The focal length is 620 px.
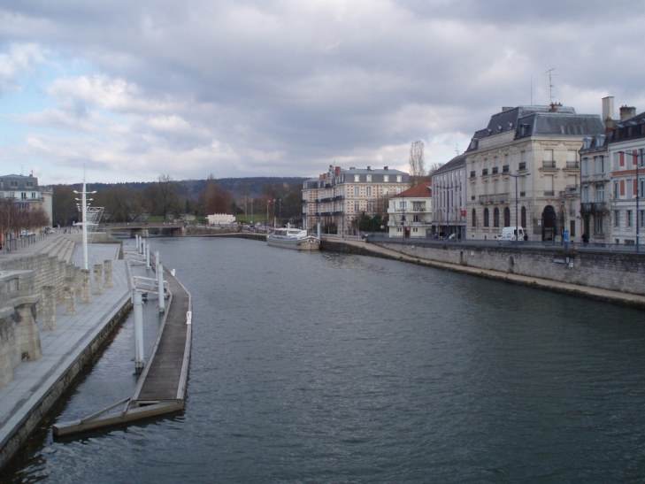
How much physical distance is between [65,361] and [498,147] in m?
43.7

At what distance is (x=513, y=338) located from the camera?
20.3 m

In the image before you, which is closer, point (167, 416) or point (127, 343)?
point (167, 416)

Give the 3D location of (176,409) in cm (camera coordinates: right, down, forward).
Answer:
(-313, 358, 1320)

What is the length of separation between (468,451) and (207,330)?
12498 millimetres

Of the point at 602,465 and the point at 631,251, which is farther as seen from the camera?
the point at 631,251

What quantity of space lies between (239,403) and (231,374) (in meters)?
2.25

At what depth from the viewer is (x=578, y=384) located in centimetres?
1522

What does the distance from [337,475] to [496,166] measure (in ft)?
150

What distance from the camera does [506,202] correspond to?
166 feet

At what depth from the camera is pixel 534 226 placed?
1855 inches

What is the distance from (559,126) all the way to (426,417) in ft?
130

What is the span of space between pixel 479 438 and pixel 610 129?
117 feet

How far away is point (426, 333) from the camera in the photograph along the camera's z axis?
21.2m

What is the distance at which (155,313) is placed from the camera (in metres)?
25.1

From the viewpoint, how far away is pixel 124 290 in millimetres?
29585

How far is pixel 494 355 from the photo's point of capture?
18121mm

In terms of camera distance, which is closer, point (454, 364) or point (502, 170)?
point (454, 364)

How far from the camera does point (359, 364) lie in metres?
17.2

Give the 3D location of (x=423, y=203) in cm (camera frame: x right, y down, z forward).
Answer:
(1205, -454, 7355)

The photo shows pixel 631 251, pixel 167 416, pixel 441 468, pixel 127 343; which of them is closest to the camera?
pixel 441 468

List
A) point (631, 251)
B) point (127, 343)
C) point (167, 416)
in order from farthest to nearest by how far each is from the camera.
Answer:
point (631, 251) > point (127, 343) > point (167, 416)

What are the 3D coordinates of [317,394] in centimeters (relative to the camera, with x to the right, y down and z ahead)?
(-13, 363, 1467)
